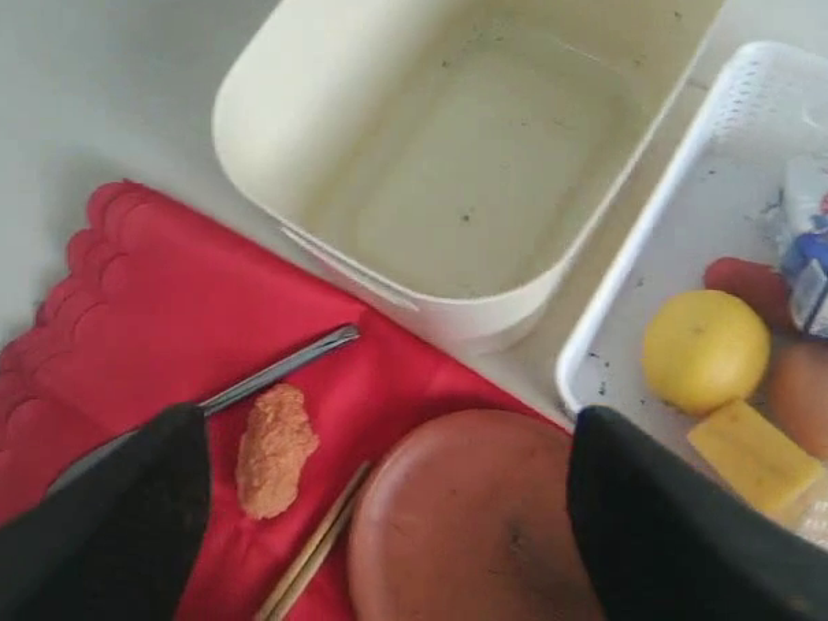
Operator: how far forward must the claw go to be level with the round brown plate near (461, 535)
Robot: 0.181 meters.
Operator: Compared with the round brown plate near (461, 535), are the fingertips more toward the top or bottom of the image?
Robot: Top.
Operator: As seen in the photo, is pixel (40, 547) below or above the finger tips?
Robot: Below.
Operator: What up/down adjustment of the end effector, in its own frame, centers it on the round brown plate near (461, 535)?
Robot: Down 0.182 meters.
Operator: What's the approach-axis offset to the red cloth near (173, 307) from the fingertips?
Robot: 0.289 meters.
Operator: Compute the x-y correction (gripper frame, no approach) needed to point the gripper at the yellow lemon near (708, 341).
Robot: Right 0.152 meters, then down 0.072 meters.
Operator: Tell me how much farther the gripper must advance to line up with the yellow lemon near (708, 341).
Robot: 0.186 meters.
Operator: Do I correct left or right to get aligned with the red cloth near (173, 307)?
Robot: Left.
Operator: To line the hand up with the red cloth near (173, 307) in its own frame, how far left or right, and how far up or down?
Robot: Left 0.133 meters, then down 0.099 meters.
